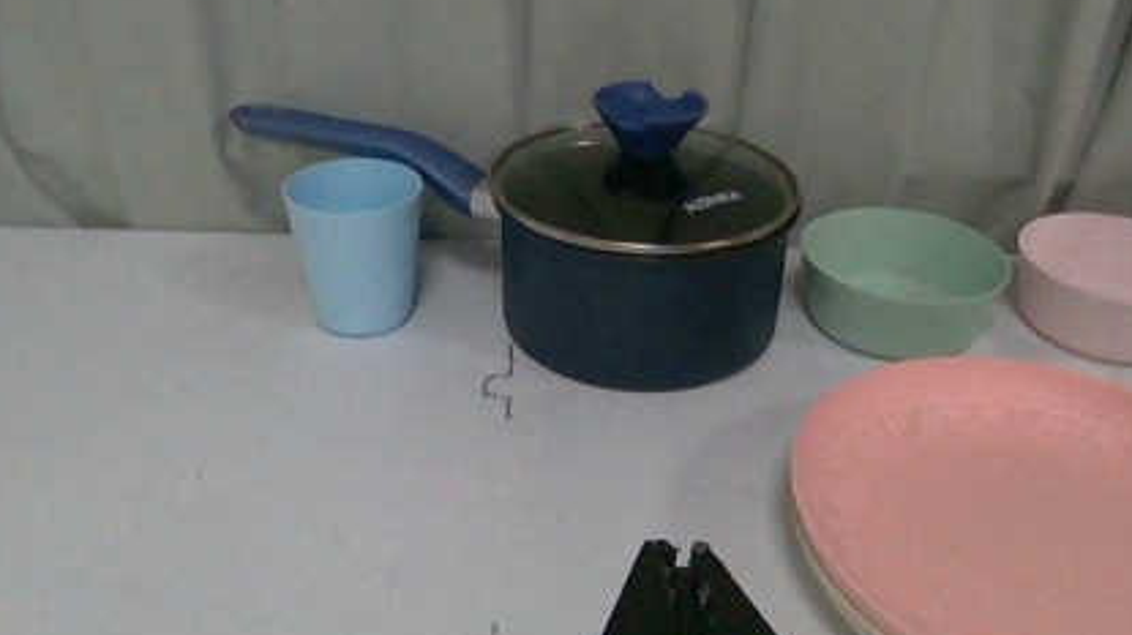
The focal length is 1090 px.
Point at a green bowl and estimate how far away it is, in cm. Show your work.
Pixel: (898, 262)
Edge pixels: (806, 283), (1005, 283)
Span in the image = 1005 - 806 = 199 px
Actual span ≈ 11.4 cm
Distance from the camera = focal length * actual span / span in the image = 1090 * 11.4 / 199 = 62.4 cm
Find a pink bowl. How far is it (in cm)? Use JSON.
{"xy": [1086, 298], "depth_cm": 59.6}
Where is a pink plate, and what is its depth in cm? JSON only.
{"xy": [1056, 549], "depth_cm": 46.8}
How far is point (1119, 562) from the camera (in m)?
0.461
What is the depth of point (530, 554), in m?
0.470
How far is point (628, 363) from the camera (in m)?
0.570
